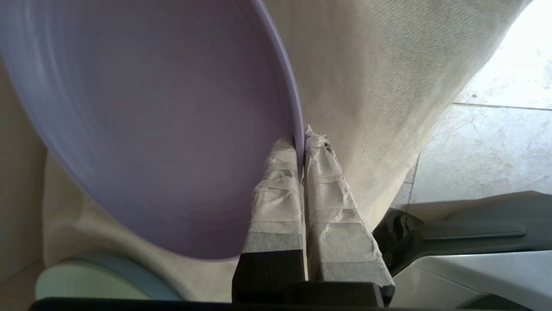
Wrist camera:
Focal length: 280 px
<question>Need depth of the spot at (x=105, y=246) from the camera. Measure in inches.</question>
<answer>9.8in.</answer>
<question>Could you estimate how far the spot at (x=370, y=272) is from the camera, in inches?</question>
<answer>2.7in.</answer>
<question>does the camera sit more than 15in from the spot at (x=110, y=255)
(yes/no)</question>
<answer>No.</answer>
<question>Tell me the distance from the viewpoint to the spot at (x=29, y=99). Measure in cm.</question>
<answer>17.7cm.</answer>
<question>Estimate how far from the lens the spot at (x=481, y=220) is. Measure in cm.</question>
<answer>40.7cm.</answer>
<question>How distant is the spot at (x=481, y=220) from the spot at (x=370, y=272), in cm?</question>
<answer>44.3cm.</answer>
